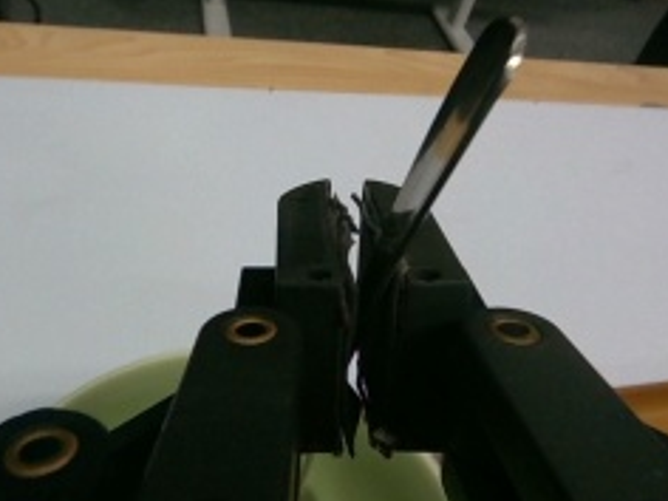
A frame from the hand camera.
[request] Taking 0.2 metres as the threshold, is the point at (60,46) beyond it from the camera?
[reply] yes
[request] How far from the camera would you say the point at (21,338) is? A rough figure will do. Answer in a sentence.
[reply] The point at (21,338) has a depth from the camera of 23 centimetres.
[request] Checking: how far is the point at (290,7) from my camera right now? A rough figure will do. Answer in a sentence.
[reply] The distance between the lens and the point at (290,7) is 173 centimetres.
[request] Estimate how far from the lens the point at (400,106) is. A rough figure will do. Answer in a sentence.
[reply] Seen from the camera, the point at (400,106) lies at a depth of 40 centimetres.
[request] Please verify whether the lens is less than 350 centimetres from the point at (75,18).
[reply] yes
